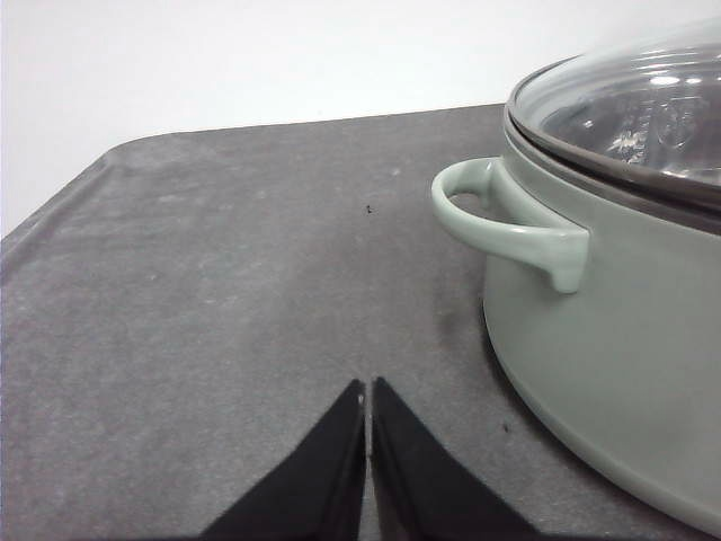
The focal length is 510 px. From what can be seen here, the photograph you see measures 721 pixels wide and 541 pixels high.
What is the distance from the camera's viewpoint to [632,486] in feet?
0.672

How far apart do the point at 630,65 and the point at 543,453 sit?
0.224m

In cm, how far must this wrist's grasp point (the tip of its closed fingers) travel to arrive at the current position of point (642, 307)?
9.7

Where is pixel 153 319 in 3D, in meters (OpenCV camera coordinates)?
(-0.156, 0.035, 0.372)

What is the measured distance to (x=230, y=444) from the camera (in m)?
0.272

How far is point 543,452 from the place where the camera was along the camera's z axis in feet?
0.818

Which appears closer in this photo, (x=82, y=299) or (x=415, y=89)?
(x=82, y=299)

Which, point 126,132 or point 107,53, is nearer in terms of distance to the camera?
point 107,53

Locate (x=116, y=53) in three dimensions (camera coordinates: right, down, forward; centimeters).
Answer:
(-33.0, -28.5, 67.3)

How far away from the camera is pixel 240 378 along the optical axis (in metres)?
0.313

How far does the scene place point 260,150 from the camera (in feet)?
2.169

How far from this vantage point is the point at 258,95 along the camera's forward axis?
70.5cm

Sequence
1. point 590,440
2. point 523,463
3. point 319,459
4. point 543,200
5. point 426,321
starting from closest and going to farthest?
point 319,459, point 543,200, point 590,440, point 523,463, point 426,321

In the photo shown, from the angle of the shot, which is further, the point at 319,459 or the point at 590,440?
the point at 590,440

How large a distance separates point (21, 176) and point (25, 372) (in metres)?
0.547

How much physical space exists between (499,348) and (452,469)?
190 millimetres

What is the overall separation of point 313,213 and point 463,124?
11.02 inches

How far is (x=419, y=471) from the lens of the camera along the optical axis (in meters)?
0.081

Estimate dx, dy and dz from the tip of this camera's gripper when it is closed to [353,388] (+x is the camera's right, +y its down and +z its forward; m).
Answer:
(-0.005, -0.001, 0.000)

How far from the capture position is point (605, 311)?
176mm

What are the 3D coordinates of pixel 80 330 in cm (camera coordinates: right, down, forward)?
(-20.6, 4.3, 36.8)

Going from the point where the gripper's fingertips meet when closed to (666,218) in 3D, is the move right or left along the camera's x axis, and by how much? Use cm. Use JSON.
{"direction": "right", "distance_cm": 8.4}

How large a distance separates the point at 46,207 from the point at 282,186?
26.3 centimetres

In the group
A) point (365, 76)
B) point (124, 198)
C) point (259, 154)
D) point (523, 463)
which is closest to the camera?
point (523, 463)

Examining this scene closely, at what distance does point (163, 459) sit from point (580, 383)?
0.684 feet

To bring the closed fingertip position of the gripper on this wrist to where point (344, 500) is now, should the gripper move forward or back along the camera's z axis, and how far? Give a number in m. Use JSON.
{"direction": "back", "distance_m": 0.034}

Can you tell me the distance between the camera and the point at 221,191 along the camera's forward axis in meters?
0.560
